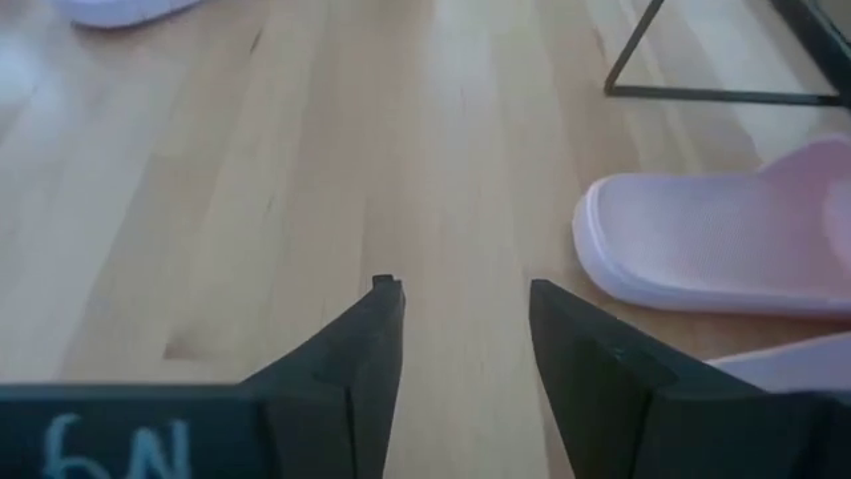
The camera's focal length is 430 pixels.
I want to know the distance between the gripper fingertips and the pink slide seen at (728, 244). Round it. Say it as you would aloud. nine inches
